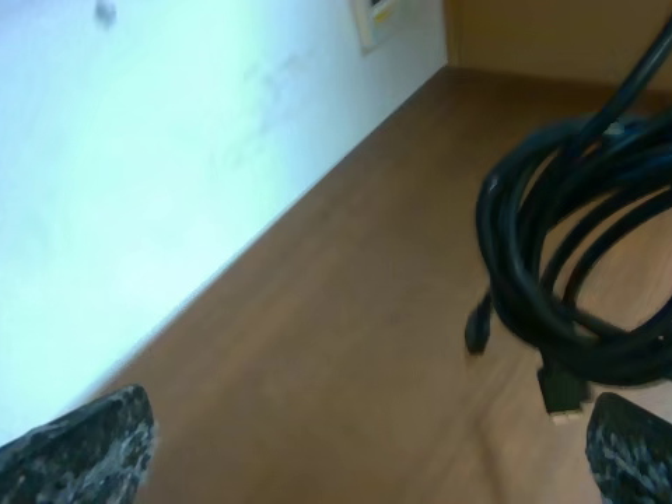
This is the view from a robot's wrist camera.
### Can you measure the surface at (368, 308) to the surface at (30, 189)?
The direct distance between the surface at (368, 308) and the surface at (30, 189) works out to 36.6cm.

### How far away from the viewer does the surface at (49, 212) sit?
Judging by eye, the surface at (49, 212) is 48.2cm from the camera.

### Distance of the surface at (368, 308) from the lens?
Seen from the camera, the surface at (368, 308) lies at a depth of 54.6cm.

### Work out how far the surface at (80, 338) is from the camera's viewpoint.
Measured from the camera, the surface at (80, 338) is 54.6cm away.

